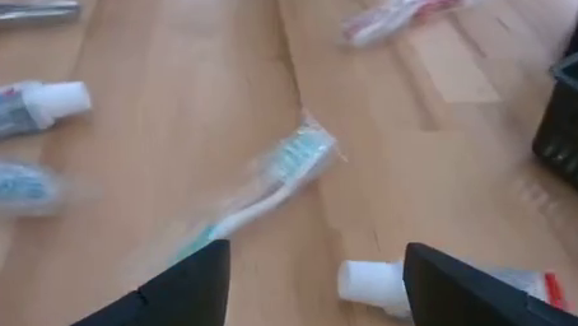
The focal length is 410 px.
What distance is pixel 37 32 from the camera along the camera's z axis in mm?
278

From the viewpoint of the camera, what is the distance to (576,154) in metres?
0.21

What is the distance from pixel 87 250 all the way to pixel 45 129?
8.2 cm

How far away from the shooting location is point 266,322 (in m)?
0.16

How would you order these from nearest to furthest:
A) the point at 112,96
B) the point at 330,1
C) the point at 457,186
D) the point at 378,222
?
the point at 378,222
the point at 457,186
the point at 112,96
the point at 330,1

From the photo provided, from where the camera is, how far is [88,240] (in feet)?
0.58

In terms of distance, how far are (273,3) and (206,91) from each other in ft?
0.40

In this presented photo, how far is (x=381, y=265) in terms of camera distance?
6.24 inches

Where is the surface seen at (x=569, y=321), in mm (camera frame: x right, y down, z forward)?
(44, 25, 64)

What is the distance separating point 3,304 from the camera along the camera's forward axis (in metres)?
0.15

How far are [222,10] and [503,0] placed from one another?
0.25 m

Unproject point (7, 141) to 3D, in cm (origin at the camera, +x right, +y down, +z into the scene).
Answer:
(-14.3, -1.1, 20.9)

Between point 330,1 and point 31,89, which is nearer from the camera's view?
point 31,89

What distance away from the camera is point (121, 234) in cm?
17.9

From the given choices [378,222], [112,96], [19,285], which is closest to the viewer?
[19,285]

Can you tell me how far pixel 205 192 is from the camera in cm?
19.9

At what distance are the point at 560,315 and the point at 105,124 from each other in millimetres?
219

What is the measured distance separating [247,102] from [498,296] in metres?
0.20

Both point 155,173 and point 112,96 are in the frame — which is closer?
point 155,173

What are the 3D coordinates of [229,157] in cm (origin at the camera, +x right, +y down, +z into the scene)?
(-3.1, -0.3, 21.7)

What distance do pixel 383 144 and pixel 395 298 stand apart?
0.10 meters

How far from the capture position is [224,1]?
329mm

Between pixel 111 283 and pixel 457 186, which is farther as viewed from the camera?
pixel 457 186
